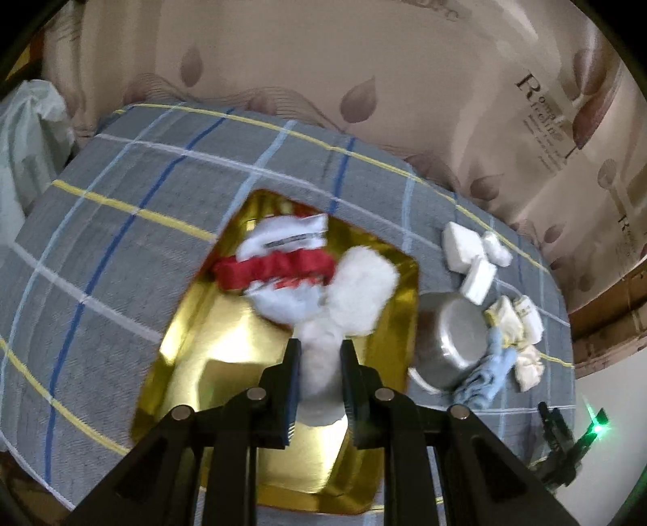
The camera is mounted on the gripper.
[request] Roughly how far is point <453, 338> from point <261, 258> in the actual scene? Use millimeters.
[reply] 197 millimeters
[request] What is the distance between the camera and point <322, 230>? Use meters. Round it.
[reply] 0.19 meters
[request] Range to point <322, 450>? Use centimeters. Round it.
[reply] 17 centimeters
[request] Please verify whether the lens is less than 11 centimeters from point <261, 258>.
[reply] no
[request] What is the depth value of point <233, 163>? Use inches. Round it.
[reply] 11 inches
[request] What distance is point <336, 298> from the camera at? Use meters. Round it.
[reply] 0.20 meters
